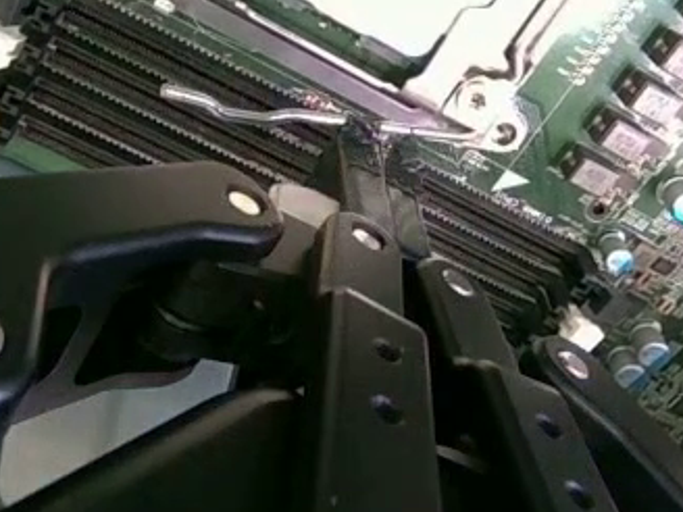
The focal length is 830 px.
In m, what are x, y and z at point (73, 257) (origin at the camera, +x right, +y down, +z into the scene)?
(-0.028, 0.000, 0.086)

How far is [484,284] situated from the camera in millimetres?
209

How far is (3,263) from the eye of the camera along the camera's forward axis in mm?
80

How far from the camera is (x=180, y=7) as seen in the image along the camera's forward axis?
16.8 centimetres

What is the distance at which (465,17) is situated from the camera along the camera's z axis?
167 mm

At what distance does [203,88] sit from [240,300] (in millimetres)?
85

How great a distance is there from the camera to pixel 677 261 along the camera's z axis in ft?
0.687

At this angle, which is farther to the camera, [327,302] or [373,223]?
[373,223]

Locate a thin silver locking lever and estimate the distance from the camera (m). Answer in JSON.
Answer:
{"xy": [234, 113], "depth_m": 0.183}

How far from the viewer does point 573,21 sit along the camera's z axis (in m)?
0.173

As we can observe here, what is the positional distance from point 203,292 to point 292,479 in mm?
36

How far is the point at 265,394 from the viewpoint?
0.088 metres

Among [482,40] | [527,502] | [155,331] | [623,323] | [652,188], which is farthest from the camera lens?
[623,323]

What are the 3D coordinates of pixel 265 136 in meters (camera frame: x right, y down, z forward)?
(-0.017, -0.027, 0.185)

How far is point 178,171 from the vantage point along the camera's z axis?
110 millimetres

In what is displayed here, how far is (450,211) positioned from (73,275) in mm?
124

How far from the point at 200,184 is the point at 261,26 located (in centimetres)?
7.2

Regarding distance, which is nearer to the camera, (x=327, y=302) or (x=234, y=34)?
(x=327, y=302)
